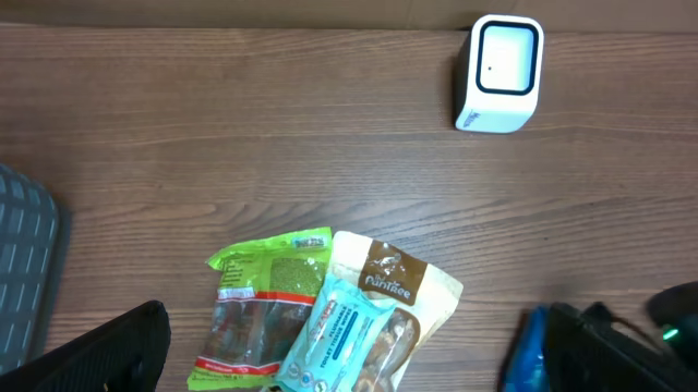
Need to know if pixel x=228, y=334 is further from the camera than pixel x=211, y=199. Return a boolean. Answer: false
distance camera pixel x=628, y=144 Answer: 19.3 inches
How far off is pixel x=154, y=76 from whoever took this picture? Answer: 18.7 inches
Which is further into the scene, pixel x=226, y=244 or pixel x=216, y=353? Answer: pixel x=226, y=244
